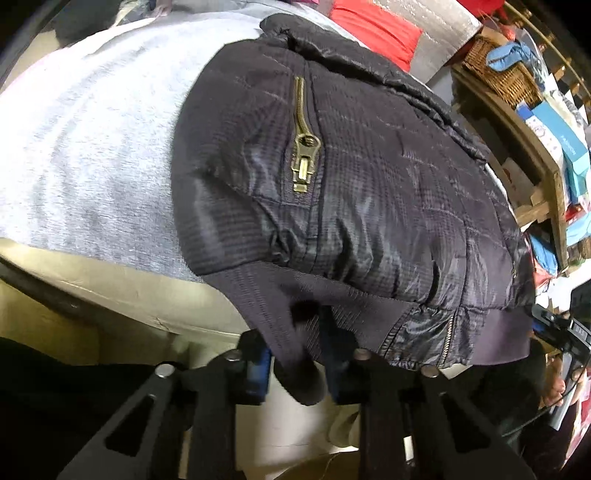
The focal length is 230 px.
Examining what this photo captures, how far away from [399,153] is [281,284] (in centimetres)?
13.1

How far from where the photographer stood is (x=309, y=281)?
0.338ft

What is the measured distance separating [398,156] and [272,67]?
0.396ft

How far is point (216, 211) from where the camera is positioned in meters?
0.081

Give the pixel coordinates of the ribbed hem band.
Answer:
[332,307]

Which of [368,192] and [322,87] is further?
[322,87]

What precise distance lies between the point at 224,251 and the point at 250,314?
26mm

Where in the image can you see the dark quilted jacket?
(369, 177)

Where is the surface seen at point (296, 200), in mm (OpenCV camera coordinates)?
(1, -23, 97)

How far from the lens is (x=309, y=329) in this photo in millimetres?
105

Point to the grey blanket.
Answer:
(92,129)

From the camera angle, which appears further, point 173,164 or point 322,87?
point 322,87

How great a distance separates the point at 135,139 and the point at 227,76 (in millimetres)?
73

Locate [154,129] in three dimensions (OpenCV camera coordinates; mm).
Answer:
(-85, -76, 102)

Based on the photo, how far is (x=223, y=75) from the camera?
11.2 centimetres

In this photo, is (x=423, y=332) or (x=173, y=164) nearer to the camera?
(x=173, y=164)

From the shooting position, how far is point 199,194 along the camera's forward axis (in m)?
0.079

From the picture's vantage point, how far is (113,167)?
89mm

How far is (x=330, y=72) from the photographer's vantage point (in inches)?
7.21

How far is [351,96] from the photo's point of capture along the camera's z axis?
159 millimetres
